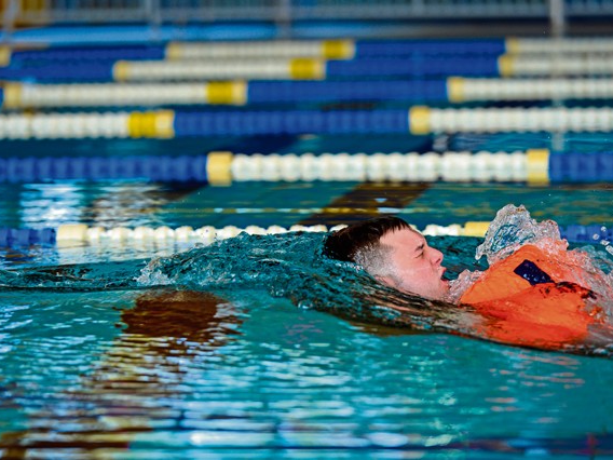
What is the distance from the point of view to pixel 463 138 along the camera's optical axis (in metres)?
11.4

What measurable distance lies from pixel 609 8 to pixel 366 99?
3589 millimetres

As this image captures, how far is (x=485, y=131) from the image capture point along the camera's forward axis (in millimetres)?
11642

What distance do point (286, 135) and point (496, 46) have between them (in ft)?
14.1

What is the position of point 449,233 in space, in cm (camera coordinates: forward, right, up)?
(788, 52, -1)

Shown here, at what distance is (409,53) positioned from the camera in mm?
16007

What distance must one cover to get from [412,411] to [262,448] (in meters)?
0.42

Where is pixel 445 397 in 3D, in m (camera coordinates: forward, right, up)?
(4.42, 0.28, -0.34)

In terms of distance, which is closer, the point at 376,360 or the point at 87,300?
the point at 376,360

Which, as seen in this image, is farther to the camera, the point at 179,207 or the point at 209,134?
the point at 209,134

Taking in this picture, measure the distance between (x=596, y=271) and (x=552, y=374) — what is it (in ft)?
4.00

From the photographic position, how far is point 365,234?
5.71 m

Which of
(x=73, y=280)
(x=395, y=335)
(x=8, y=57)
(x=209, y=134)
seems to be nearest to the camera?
(x=395, y=335)

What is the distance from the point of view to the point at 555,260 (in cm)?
570

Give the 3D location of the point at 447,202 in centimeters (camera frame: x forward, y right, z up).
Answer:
(882, 57, 11)

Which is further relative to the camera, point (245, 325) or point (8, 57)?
point (8, 57)

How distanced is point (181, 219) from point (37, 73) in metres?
7.49

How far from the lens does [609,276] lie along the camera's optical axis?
5751 mm

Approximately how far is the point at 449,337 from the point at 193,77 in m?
10.5

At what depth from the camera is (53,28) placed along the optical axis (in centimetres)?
2012

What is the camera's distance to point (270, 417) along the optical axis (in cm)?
425

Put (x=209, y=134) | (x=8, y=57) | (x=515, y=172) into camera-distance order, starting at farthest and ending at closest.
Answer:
(x=8, y=57)
(x=209, y=134)
(x=515, y=172)

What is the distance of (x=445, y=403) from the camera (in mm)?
4366
